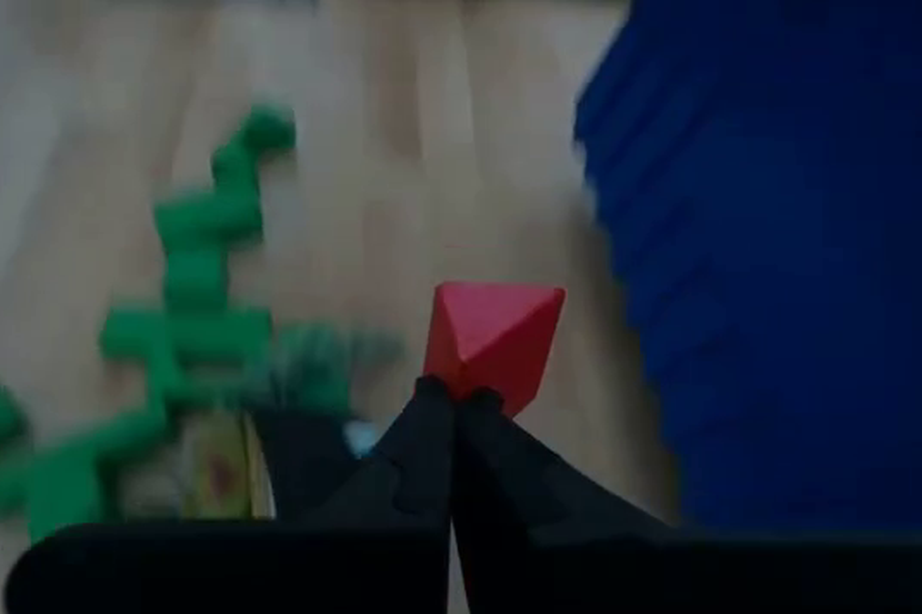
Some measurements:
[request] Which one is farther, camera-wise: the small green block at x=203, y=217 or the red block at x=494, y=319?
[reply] The small green block
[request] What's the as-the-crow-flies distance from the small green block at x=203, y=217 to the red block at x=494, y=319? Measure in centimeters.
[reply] 26.2 cm
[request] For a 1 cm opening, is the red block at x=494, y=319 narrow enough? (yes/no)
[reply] No
